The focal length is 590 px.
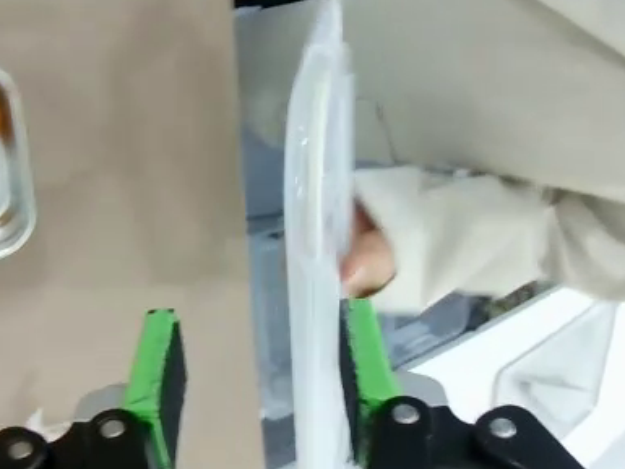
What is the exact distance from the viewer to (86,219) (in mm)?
433

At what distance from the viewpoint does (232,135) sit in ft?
1.608

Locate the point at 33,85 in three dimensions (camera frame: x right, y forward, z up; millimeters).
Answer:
(-200, 383, 107)

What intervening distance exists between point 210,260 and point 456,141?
0.764ft

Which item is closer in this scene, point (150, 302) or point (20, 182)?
point (20, 182)

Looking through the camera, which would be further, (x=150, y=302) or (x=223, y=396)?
(x=223, y=396)

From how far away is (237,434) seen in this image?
577 millimetres

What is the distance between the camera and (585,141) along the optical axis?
40.2cm

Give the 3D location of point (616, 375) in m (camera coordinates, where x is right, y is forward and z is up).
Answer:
(0.669, 1.158, -0.312)

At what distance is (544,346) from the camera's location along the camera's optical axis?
908 millimetres

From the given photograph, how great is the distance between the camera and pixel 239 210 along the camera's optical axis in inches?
20.16

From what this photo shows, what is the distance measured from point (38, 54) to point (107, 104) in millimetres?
67

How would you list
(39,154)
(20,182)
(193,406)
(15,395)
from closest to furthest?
(20,182) < (39,154) < (15,395) < (193,406)

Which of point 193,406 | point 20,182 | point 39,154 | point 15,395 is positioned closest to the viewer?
point 20,182

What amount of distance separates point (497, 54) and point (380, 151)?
0.511 ft

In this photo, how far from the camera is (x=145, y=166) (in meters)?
0.451

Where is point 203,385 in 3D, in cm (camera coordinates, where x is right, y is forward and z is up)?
(-10.1, 53.7, -14.2)

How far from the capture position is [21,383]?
17.04 inches

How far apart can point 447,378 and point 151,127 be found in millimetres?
527

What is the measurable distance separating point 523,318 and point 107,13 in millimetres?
713

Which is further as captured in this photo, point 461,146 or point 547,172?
point 461,146

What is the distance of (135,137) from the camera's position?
44.0cm

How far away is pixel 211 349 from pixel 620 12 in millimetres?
436
